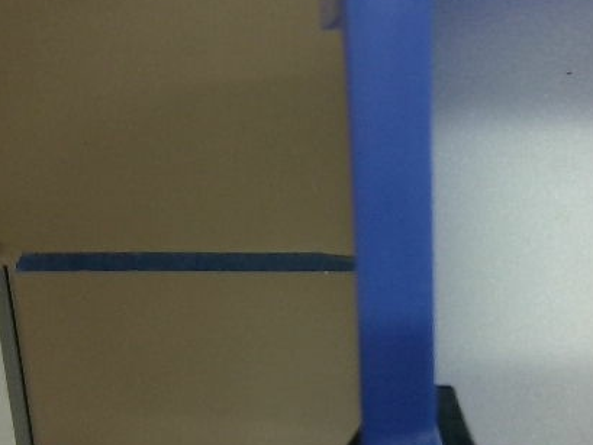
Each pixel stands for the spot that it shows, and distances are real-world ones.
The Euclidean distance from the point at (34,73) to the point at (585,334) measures 29.6 cm.
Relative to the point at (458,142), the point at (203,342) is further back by 4.8 cm.
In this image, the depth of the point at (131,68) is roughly 32.3 cm.
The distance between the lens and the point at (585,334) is 32.4 cm.
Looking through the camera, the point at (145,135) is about 33.1 cm away.
